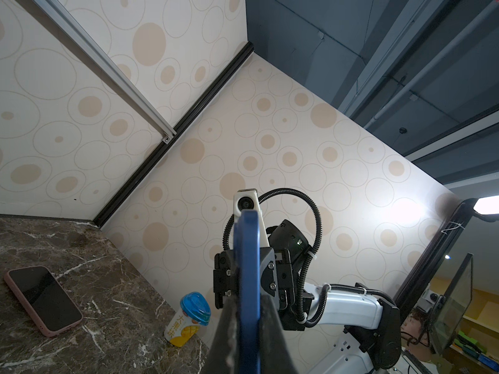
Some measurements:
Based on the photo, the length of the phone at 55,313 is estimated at 0.15 m.
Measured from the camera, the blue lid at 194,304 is 0.57 m away.
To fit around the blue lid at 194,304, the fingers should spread 0.09 m.
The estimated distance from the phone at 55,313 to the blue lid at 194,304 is 0.29 m.
